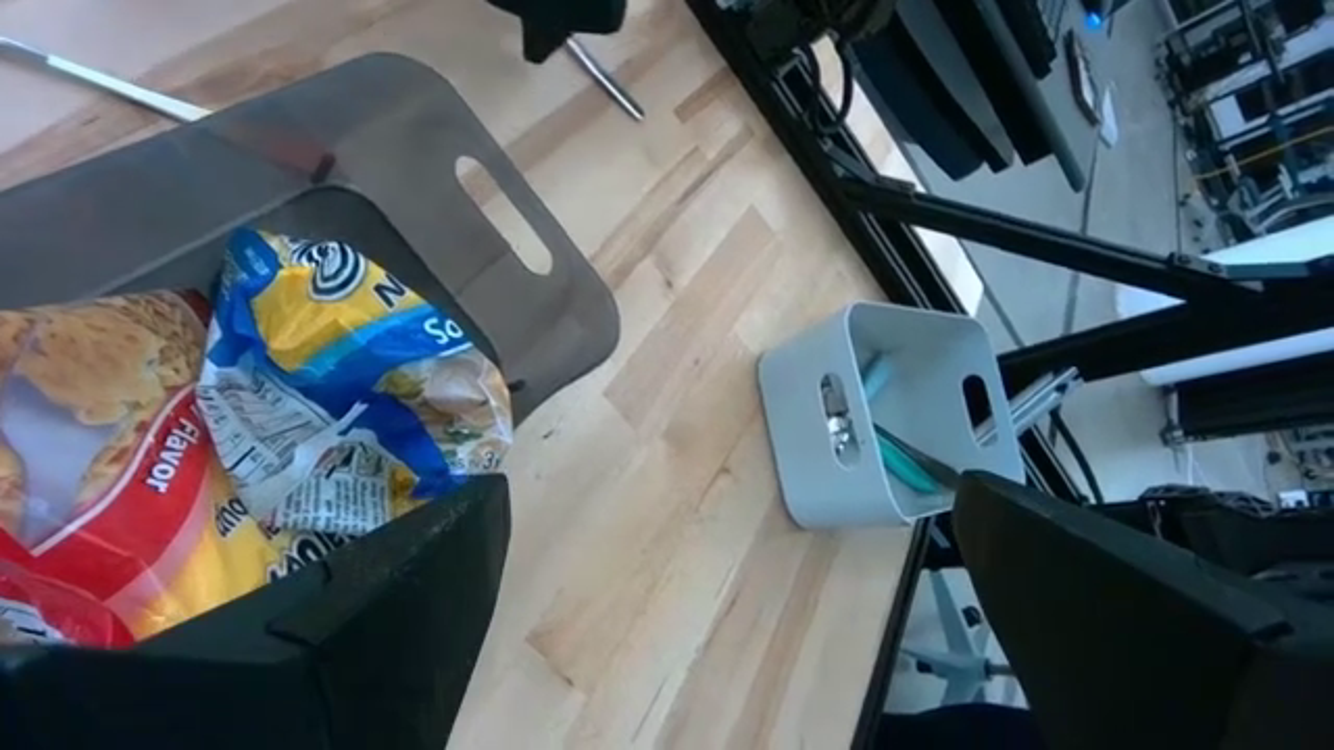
Jaw opening for the yellow-and-blue snack bag, in centimetres? A rough figure will do.
Answer: 8
How far from the camera would you say the yellow-and-blue snack bag is, in centimetres? A rough figure will do.
Answer: 19
